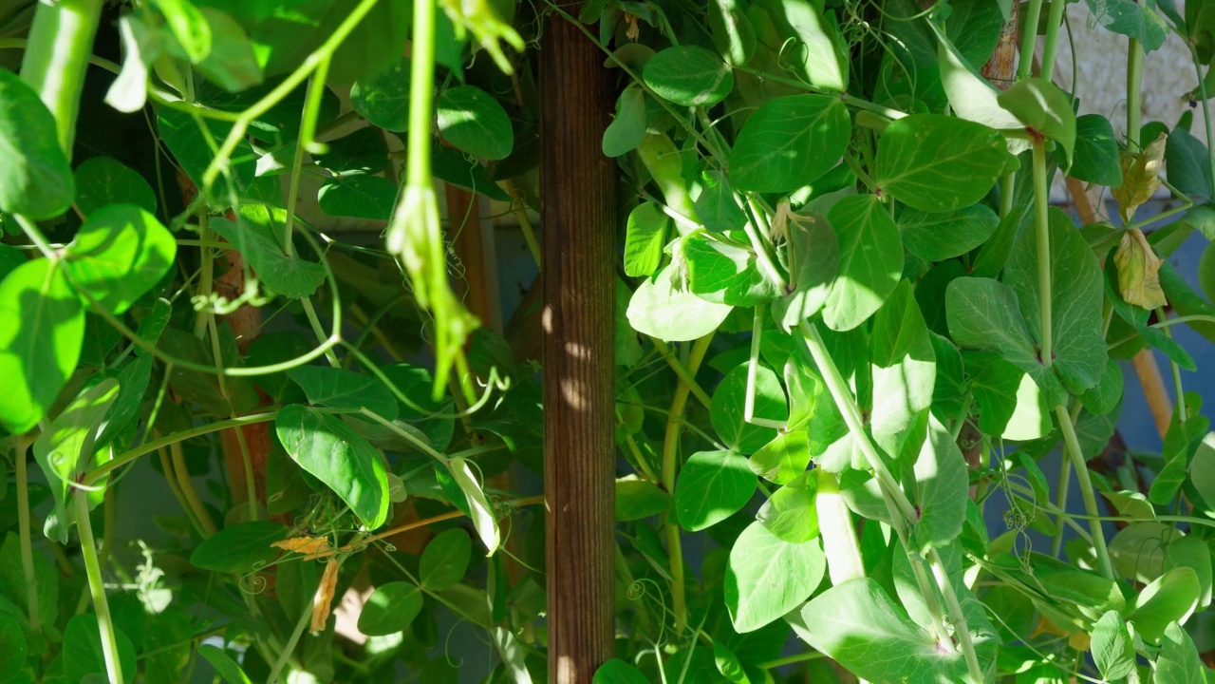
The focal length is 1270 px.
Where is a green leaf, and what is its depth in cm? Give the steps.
Location: (1063, 299)
Endpoints: (1051, 209), (1088, 388)
Apparent size = sqrt((1088 - 1051)^2 + (388 - 209)^2) = 183 px
True size ≈ 8.7 cm
Distance from the camera = focal length * true size / apparent size = 1270 * 8.7 / 183 = 60.4 cm
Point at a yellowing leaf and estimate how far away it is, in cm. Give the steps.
Location: (1140, 177)
Endpoints: (1123, 221), (1162, 133)
Apparent size = sqrt((1162 - 1123)^2 + (221 - 133)^2) = 96 px
True size ≈ 5.2 cm
Distance from the camera = focal length * true size / apparent size = 1270 * 5.2 / 96 = 68.8 cm
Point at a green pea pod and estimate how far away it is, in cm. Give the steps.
Location: (667, 172)
Endpoints: (649, 133), (694, 220)
Apparent size = sqrt((694 - 649)^2 + (220 - 133)^2) = 98 px
True size ≈ 4.7 cm
Distance from the camera = focal length * true size / apparent size = 1270 * 4.7 / 98 = 60.9 cm
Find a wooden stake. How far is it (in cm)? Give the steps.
Location: (576, 350)
Endpoints: (576, 4), (581, 680)
Apparent size = sqrt((581 - 576)^2 + (680 - 4)^2) = 676 px
True size ≈ 34.0 cm
Distance from the camera = focal length * true size / apparent size = 1270 * 34.0 / 676 = 63.9 cm
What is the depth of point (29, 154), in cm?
39.8
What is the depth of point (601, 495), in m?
0.659
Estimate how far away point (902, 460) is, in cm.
56.8
